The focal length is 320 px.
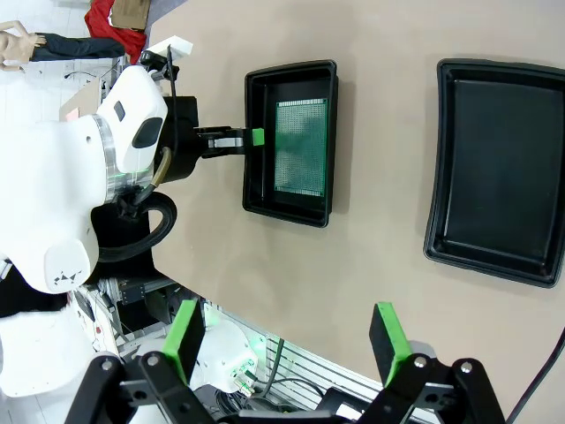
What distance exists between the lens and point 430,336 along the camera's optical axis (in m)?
0.319

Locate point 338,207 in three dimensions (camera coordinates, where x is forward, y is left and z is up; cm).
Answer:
(37.4, -6.7, 1.6)

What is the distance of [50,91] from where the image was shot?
2.259 metres

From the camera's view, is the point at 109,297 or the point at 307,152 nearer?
the point at 307,152

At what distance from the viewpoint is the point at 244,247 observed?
1.627 feet

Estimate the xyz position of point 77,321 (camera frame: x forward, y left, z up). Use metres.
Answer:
(2.314, 1.844, -0.914)

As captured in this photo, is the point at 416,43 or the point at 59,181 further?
the point at 416,43

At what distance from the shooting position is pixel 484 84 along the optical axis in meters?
0.239

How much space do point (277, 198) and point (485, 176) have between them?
26.7 cm

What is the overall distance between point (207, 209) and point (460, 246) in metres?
0.410

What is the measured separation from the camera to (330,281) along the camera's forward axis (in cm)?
40.0

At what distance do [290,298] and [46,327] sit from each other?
278.9cm

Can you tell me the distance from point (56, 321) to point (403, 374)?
304.7 cm

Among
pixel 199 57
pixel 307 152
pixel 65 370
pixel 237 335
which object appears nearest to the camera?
pixel 307 152

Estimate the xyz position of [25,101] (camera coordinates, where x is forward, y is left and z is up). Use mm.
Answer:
(2068, 2387, 1104)

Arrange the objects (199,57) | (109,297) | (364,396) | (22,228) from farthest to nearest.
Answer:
(109,297), (364,396), (199,57), (22,228)

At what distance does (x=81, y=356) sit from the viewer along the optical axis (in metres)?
2.233

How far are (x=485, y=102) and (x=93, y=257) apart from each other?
1.330 feet

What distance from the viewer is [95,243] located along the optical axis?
0.272m

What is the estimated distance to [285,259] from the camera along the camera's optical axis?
17.46 inches

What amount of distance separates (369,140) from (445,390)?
0.968ft

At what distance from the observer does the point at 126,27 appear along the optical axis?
2143 millimetres

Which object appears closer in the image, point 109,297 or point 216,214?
point 216,214
